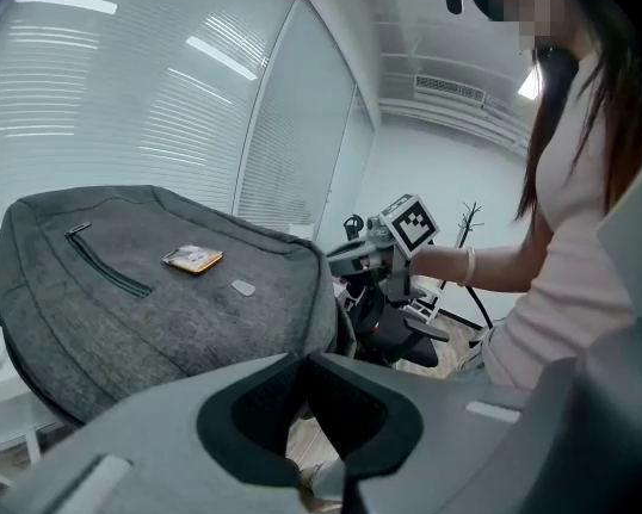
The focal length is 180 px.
Checking: how far is the spot at (176,309) from my camera right now?
Answer:
around 102 mm
Need to know if the spot at (167,276) is further from the camera than the spot at (387,216). Reply YES or NO.
Answer:
NO
Tell me the distance from the viewpoint to the spot at (312,155).
Answer:
around 1306 mm
From the camera, how far is the spot at (345,268)?
Answer:
around 276 mm
the spot at (323,223) vs the spot at (346,208), which is further away
Answer:
the spot at (346,208)
